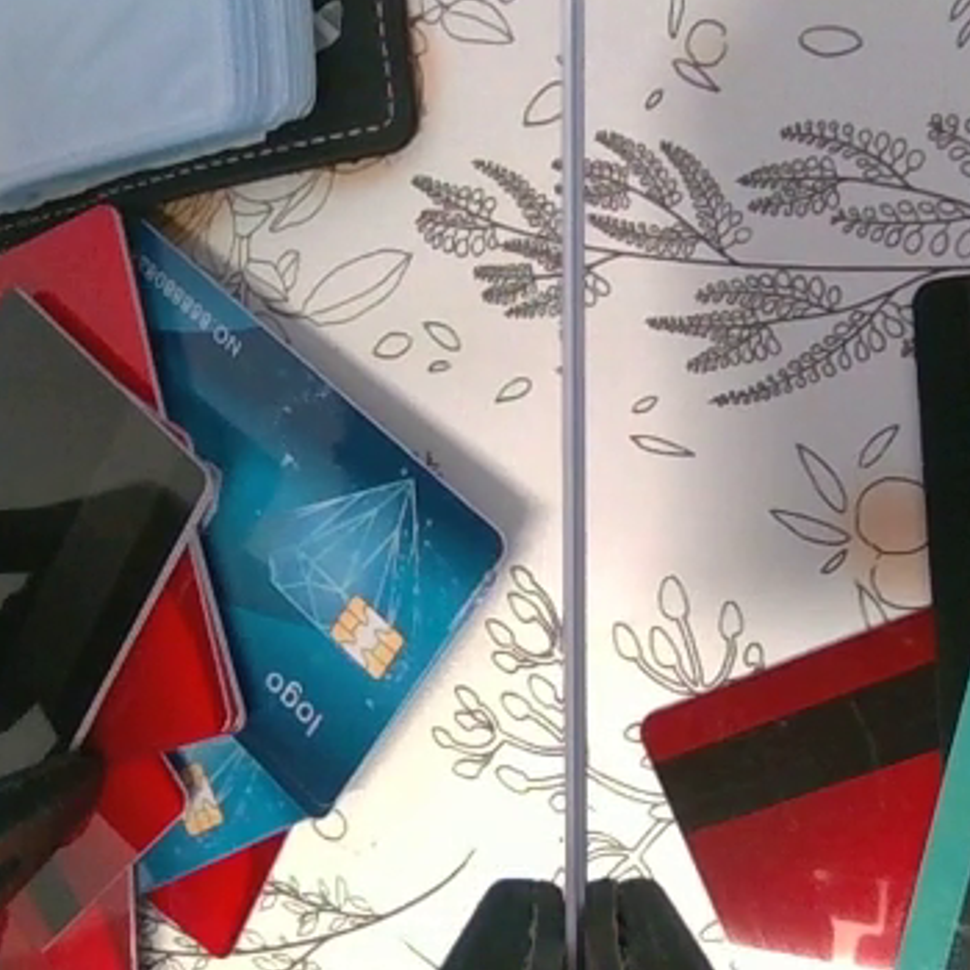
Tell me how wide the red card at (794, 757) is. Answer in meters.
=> About 0.036m
